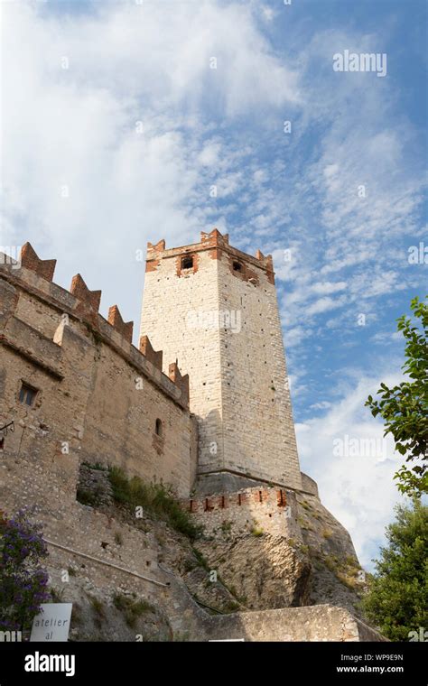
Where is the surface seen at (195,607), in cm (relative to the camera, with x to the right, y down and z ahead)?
(-40, 568, 1310)

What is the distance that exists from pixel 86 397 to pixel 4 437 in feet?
8.88

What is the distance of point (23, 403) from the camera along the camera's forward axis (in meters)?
12.0

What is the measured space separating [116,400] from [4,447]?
6969 mm

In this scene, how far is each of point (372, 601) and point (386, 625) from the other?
72cm

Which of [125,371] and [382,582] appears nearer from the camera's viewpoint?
[382,582]

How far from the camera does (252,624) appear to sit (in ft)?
39.4

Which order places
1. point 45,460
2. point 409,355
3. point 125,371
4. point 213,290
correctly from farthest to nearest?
1. point 213,290
2. point 125,371
3. point 45,460
4. point 409,355

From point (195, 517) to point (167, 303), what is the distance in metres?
12.4

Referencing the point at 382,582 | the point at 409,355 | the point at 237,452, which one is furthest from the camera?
the point at 237,452

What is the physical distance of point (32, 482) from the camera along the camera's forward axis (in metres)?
11.4

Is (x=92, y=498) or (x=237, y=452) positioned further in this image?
(x=237, y=452)

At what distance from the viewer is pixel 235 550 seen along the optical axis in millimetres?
16641

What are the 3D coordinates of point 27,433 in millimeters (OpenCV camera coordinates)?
(-3606, 1755, 11781)

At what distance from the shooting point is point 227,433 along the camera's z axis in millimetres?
23344

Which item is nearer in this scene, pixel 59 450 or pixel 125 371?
pixel 59 450

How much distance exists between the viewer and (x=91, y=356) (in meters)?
14.5

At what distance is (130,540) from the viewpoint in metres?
13.5

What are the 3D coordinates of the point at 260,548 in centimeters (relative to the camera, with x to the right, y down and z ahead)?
(125, 554, 1642)

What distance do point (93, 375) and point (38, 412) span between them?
505 centimetres

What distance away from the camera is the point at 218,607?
1451 centimetres

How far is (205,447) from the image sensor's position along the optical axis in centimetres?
2305

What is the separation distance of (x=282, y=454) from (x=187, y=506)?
23.9 feet
